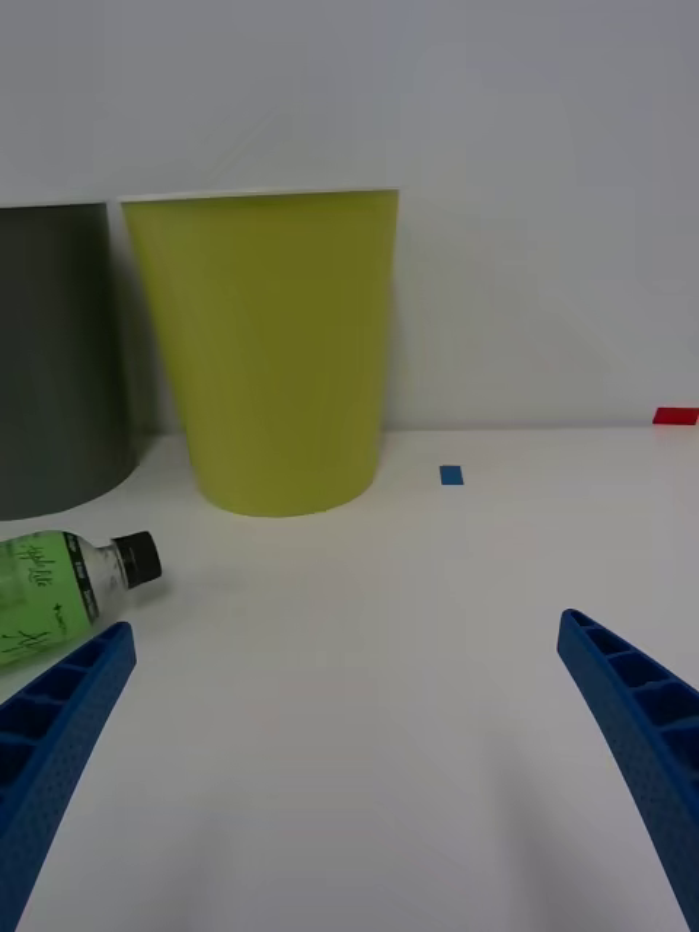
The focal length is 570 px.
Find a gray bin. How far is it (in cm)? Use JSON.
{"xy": [57, 358], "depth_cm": 42.0}
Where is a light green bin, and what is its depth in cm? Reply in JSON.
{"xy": [268, 345], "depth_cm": 37.4}
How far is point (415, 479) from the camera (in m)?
0.498
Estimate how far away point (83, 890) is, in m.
0.211
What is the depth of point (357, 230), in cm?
35.4
